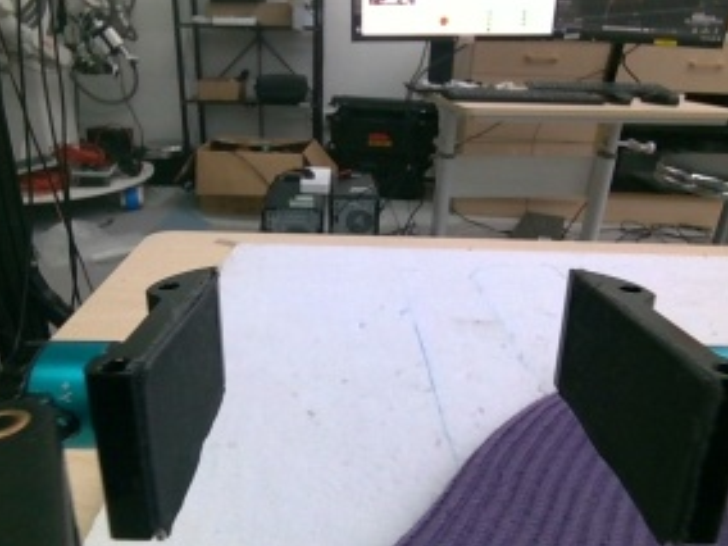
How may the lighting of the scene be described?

Bright and even indoor lighting

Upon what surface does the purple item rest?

It rests on a white covering laid over a light wooden table.

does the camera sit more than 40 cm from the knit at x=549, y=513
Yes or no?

No.

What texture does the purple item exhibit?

Ribbed, knitted texture

